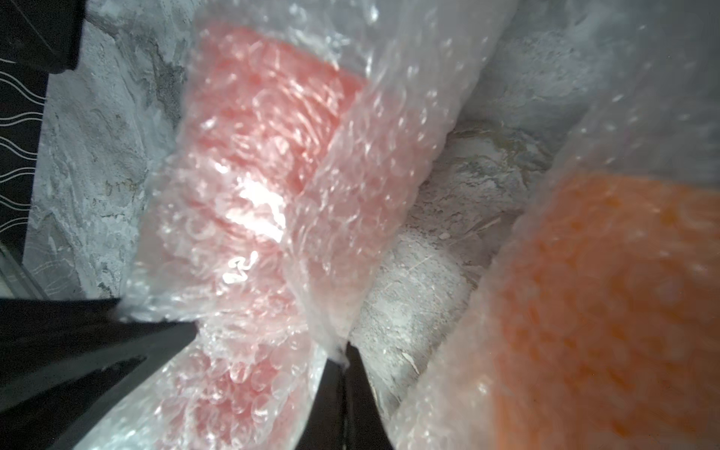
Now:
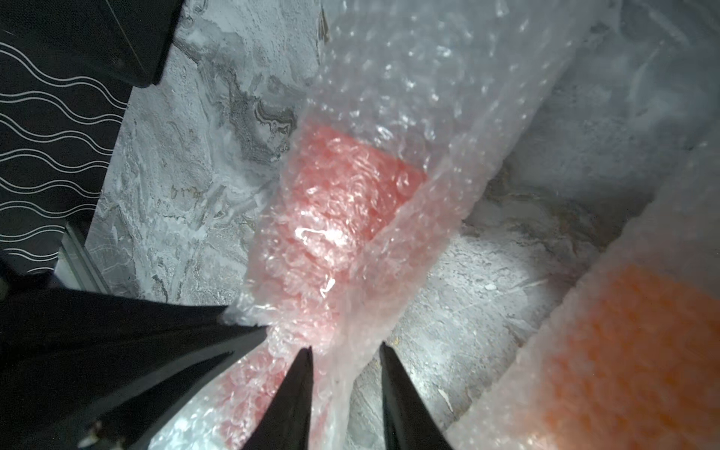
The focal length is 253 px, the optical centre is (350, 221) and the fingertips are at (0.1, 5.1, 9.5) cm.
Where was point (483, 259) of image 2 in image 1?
[434, 207]
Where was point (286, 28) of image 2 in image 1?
out of view
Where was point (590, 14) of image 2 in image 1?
out of view
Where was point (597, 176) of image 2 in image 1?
[541, 98]
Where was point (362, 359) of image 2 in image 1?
[326, 342]
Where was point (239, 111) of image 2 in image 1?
[166, 85]
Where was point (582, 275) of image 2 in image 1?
[530, 200]
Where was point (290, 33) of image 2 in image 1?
out of view
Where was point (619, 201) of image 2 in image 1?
[565, 122]
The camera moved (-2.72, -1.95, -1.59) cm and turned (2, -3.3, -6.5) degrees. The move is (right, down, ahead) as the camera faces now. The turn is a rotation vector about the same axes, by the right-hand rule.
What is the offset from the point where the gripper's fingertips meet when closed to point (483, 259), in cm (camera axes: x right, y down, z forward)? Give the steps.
Same point in image 1: (434, 207)
Lens distortion: small, but non-square pixels can throw off triangulation
Estimated depth ≈ 16.5 cm
Right of the camera ≈ 8.7 cm
Down from the camera ≈ 2.3 cm
Offset = (right, down, depth) − fingertips = (8.7, 2.3, 16.5) − (0.1, 5.1, 9.5) = (8.6, -2.8, 7.0) cm
Between the fingers? no
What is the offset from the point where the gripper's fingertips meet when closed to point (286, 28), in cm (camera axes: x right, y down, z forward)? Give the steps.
Same point in image 1: out of view, so can't triangulate
Estimated depth ≈ 23.8 cm
Right of the camera ≈ -6.1 cm
Down from the camera ≈ -17.0 cm
Offset = (right, down, depth) − fingertips = (-6.1, -17.0, 23.8) − (0.1, 5.1, 9.5) = (-6.2, -22.1, 14.3) cm
Between the fingers? no
